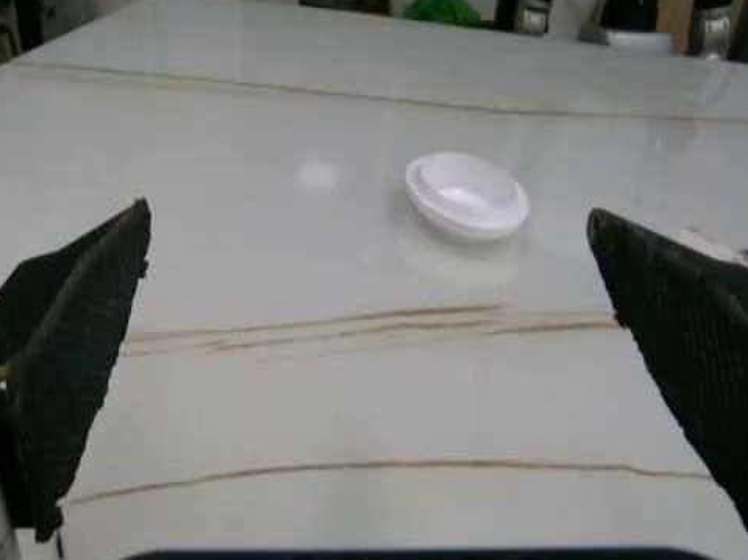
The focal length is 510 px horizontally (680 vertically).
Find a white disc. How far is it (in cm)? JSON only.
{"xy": [467, 192], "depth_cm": 41.9}
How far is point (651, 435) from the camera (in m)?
0.257
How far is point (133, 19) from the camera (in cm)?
77.4
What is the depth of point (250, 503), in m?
0.219
